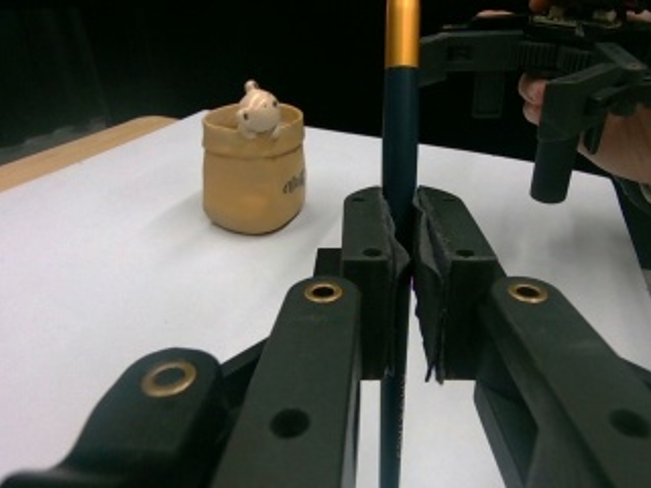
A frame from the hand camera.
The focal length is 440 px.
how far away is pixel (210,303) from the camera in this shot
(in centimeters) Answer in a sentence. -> From the lens, pixel (210,303) is about 27.3 centimeters away.
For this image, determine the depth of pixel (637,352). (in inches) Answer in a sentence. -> Along the camera's viewing axis, pixel (637,352) is 9.2 inches out.
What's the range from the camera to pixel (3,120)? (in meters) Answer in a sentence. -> The depth of pixel (3,120) is 2.147 meters.
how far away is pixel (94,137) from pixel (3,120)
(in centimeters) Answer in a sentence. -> The estimated distance from pixel (94,137) to pixel (3,120) is 203.0 centimeters.
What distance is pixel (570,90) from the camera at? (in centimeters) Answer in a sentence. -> In this image, the depth of pixel (570,90) is roughly 15.7 centimeters.
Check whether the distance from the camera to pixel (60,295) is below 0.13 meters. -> No.
